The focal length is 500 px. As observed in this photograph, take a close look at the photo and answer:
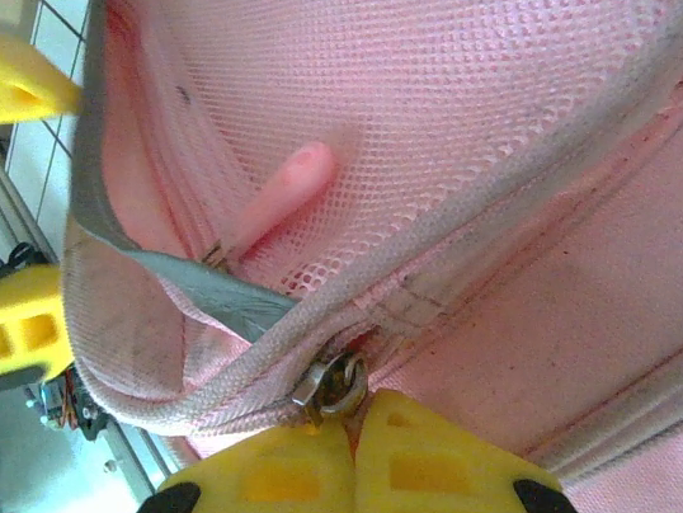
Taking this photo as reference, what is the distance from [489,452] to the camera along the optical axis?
0.070 m

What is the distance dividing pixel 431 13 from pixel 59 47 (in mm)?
496

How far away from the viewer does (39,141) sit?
1.653ft

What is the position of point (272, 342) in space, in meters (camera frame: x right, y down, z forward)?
(-0.010, 0.012, 0.073)

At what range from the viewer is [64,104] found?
13.7cm

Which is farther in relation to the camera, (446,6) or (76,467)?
(76,467)

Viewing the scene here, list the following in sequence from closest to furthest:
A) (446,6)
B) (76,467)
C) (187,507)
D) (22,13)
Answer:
(187,507) < (446,6) < (76,467) < (22,13)

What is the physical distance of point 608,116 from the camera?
6.9cm

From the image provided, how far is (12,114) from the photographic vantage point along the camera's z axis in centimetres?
13.7

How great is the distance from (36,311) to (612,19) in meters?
0.162

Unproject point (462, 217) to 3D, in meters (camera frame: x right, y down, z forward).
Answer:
(0.017, -0.005, 0.070)

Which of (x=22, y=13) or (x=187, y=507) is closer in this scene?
(x=187, y=507)

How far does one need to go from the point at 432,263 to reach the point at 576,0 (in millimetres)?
46

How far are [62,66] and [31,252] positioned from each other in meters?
0.192

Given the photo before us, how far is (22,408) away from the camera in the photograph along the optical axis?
55.8cm

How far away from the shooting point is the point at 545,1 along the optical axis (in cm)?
7.8

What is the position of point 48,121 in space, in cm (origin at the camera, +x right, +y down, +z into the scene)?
(-28.9, -13.4, 48.7)

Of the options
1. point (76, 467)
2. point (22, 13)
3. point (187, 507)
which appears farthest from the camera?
point (22, 13)

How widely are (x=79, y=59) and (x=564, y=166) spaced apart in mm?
485

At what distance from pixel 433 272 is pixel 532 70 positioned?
0.119 ft

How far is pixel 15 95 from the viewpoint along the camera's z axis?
0.137 metres

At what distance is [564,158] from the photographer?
0.230 feet

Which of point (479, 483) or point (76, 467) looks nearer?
point (479, 483)
